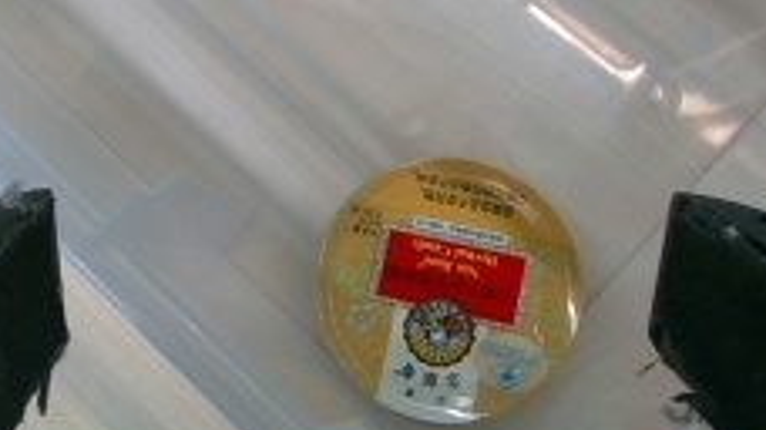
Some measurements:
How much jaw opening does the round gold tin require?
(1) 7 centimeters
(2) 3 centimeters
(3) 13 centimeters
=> 1
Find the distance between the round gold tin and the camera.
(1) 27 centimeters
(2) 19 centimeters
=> 2
